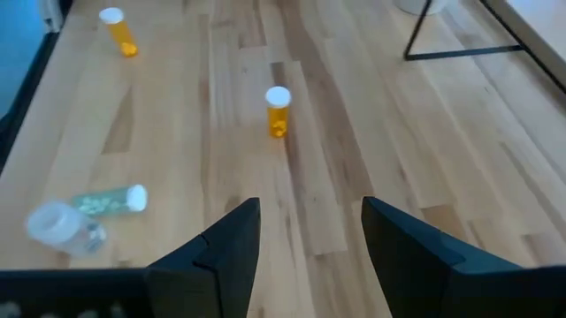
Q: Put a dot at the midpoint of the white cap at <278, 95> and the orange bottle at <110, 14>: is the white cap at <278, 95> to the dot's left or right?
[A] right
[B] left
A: [A]
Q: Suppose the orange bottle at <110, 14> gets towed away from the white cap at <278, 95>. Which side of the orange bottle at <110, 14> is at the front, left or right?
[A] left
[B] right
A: [A]
